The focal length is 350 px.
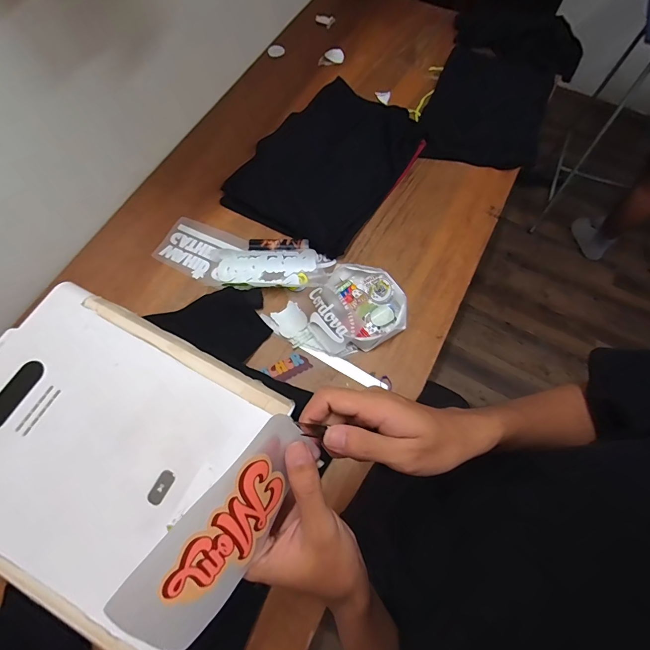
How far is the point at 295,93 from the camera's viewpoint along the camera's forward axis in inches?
43.74

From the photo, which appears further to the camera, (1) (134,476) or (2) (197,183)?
(2) (197,183)

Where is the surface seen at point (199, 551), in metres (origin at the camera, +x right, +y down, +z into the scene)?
(-0.074, 0.133, 0.205)

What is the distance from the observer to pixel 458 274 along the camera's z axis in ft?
2.79

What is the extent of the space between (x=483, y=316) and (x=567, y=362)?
41.1 cm

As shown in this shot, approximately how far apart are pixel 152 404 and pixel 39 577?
0.26m

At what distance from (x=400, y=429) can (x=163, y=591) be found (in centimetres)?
17.2

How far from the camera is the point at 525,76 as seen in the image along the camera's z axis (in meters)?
1.13

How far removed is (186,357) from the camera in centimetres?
60.5

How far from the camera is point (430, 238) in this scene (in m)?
0.90

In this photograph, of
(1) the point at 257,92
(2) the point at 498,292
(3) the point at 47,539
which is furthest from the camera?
(2) the point at 498,292

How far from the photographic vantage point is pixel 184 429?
56.1 centimetres

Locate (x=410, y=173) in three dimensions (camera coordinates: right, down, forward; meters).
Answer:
(0.240, -0.425, 0.975)

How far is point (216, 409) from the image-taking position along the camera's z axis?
0.57 meters

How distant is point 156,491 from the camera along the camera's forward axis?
529 mm

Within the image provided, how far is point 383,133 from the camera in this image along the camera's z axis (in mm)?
941

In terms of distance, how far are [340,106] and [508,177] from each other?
0.49 metres

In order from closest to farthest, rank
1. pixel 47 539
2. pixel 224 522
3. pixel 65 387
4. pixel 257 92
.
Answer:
pixel 224 522
pixel 47 539
pixel 65 387
pixel 257 92

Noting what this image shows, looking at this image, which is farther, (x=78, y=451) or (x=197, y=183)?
(x=197, y=183)

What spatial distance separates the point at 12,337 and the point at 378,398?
0.69 meters

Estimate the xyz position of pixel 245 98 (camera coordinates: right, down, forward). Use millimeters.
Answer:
(-257, -731, 1125)

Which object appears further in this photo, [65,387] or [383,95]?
[383,95]

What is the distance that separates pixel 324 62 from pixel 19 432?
1.25 m
